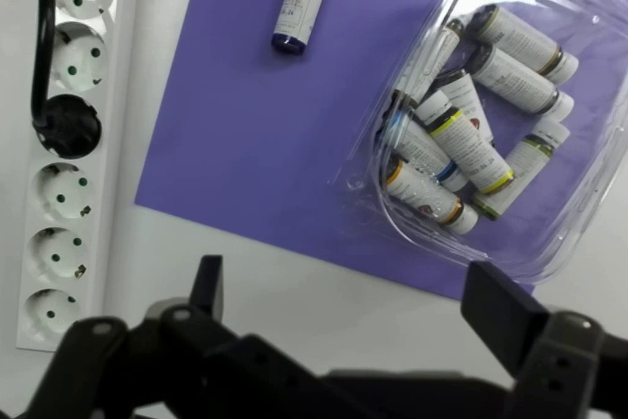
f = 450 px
<question>If a tool must reach the bottle @ 453,132 from the side not facing the white power strip, is that right or left, from the camera's view?</question>
<answer>Right.</answer>
<question>Looking at this photo, which side of the white power strip holds the bottle @ 453,132, right or left?</question>
<answer>Right.</answer>
<question>Suppose a robot must pull the container @ 598,32, not push it, so it lines up with the image centre. Which side of the container @ 598,32 should the gripper hold, right or left?</question>
<answer>Left.</answer>
